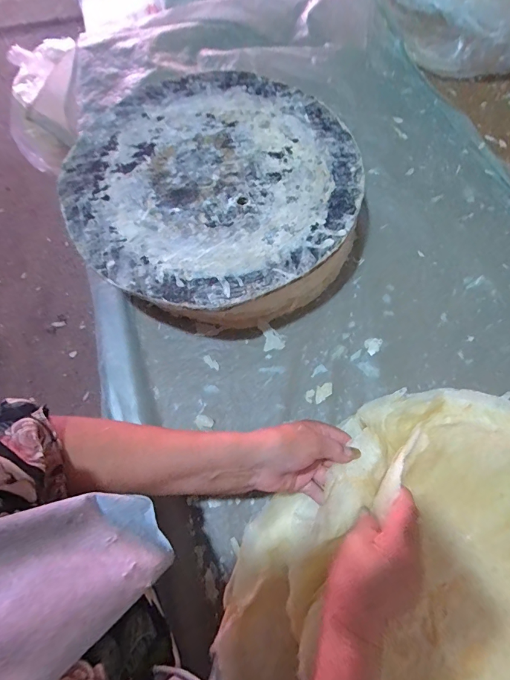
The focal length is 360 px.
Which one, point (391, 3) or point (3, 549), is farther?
point (391, 3)

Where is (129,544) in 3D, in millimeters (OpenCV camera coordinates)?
(-97, 158, 280)

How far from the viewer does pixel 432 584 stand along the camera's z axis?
0.371 m

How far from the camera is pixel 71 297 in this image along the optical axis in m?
1.467

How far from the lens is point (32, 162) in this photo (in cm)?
116.3

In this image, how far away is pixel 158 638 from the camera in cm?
26.6

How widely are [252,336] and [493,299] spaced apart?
0.355 metres

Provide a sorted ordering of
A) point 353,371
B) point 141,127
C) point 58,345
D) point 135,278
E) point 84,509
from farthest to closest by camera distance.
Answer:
point 58,345, point 141,127, point 353,371, point 135,278, point 84,509

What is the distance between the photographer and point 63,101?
2.830ft

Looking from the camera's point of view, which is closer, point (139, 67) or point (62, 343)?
point (139, 67)

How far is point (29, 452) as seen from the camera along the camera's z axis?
0.274 metres

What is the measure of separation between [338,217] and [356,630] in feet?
1.392

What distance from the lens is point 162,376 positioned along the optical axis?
0.497 m

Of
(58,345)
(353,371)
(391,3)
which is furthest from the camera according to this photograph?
(58,345)

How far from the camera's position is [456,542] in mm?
383

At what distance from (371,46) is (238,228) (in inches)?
23.27

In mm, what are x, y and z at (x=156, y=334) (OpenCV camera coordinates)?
(-143, -7, 523)

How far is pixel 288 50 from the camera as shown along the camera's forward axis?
2.234ft

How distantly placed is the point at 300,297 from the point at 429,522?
0.310 m

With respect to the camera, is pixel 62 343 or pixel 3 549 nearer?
pixel 3 549

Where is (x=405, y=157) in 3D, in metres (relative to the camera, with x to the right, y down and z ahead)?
(0.257, -0.311, 0.619)

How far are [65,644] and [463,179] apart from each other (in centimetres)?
74.5

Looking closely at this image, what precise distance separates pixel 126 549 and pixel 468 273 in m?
0.559
